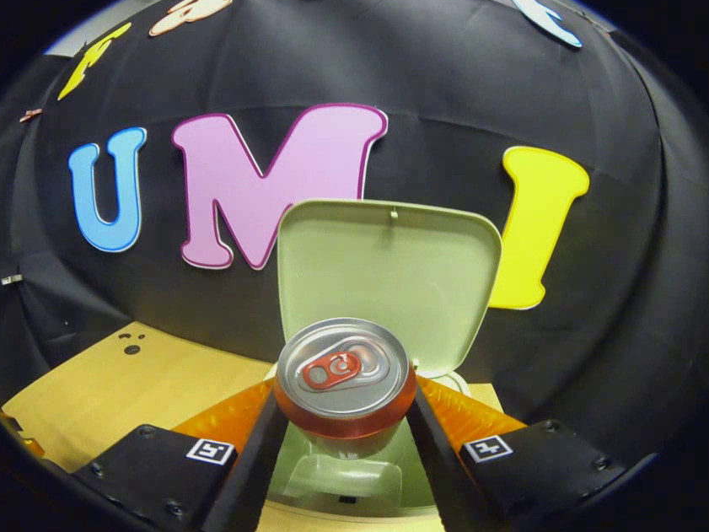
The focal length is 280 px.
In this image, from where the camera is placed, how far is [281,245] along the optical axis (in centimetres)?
22.3

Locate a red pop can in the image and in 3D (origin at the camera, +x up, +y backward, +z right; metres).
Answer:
[344,379], at (-0.048, -0.092, -0.003)

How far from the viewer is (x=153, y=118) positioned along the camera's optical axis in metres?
0.314

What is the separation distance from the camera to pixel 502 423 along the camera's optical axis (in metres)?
0.076

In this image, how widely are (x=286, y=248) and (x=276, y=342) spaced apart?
0.365m

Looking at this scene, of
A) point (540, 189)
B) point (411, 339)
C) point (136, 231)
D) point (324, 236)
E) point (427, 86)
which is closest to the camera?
point (324, 236)

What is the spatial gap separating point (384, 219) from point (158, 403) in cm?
62.6

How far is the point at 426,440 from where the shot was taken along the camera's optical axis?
82 mm

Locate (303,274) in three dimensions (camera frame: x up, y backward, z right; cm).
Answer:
(-0.8, -23.1, -4.4)

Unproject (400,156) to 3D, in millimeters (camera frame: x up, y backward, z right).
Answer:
(159, -318, 59)

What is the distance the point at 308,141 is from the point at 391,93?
0.442ft

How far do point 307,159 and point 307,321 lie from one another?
0.238 meters

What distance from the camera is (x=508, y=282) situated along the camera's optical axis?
0.372m

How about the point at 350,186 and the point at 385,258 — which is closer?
the point at 385,258

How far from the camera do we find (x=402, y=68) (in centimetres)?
26.1

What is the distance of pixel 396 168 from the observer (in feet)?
1.070

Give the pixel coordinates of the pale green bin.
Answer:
[344,480]

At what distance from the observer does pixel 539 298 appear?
0.376 m

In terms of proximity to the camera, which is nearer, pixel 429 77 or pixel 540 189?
pixel 429 77
